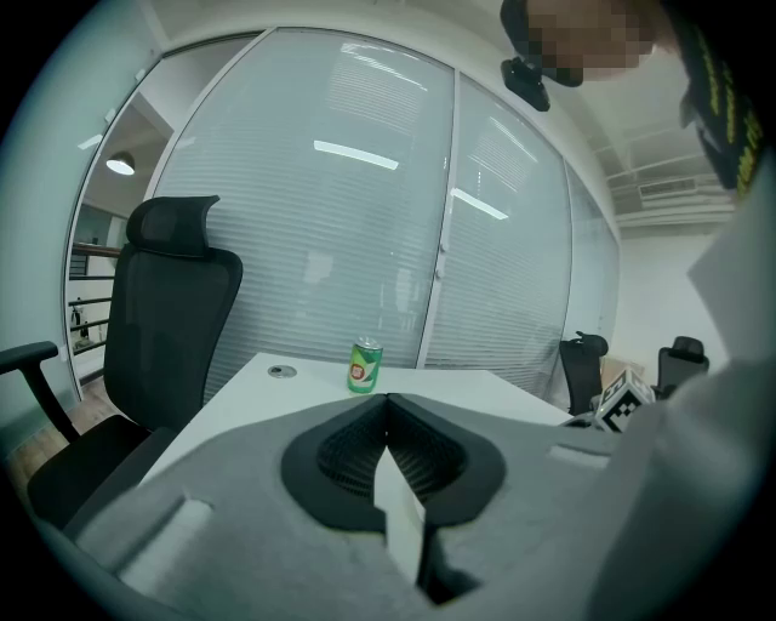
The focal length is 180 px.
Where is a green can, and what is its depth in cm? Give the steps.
Pixel: (367, 354)
Opposite edges: (350, 362), (379, 368)
Apparent span = √((379 − 350)² + (368 − 362)²) = 30 px
Actual span ≈ 6.0 cm
Distance = focal length × actual span ÷ apparent span = 180 × 6.0 ÷ 30 = 36.0 cm
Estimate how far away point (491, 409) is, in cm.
38.2
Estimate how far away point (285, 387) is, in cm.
32.5
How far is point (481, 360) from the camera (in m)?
0.737
